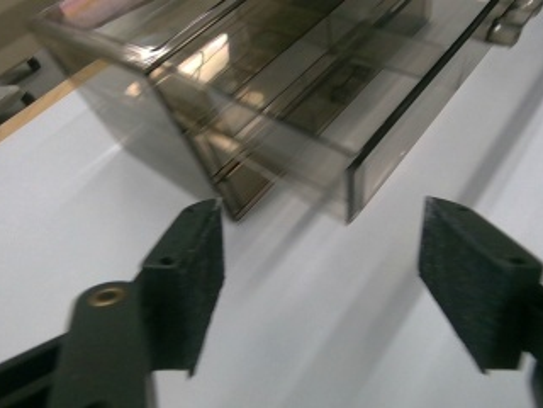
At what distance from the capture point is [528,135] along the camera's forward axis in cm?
20.7

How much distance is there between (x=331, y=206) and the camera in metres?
0.13

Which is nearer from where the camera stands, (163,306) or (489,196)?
(163,306)

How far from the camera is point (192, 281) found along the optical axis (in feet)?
0.25

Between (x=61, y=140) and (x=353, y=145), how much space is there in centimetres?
24.6

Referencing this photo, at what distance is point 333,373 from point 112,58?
6.46 inches

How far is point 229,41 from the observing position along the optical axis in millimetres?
164

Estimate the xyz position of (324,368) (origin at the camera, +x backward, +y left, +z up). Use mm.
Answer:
(-161, -24, -72)

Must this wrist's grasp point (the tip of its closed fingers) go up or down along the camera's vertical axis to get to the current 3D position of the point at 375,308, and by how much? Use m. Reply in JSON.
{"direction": "down", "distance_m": 0.042}

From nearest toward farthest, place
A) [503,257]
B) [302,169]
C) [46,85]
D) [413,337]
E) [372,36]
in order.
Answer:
[503,257]
[302,169]
[413,337]
[372,36]
[46,85]

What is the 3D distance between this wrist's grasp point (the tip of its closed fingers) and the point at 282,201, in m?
0.11

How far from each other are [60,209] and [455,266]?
26.5 cm

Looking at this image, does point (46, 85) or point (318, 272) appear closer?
point (318, 272)

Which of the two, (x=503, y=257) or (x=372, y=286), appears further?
(x=372, y=286)

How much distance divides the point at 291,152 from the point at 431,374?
109mm

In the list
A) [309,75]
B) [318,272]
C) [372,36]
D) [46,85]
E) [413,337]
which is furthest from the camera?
[46,85]

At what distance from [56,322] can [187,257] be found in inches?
7.03

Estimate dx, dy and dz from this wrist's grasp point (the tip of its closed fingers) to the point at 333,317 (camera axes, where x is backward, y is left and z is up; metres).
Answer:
(-0.060, -0.016, -0.046)

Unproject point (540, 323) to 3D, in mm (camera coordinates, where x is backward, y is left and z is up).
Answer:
(-64, -48, -21)

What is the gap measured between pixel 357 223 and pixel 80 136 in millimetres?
246

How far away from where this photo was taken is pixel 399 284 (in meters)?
0.17

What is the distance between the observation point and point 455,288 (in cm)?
8.4

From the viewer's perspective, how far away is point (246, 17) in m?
0.17

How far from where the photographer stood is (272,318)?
0.591ft

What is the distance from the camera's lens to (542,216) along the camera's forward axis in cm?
17.7

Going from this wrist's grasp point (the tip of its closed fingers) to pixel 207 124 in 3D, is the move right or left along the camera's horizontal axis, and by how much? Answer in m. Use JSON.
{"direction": "left", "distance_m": 0.042}

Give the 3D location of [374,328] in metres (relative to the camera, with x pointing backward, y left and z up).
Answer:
(-0.166, -0.047, -0.057)
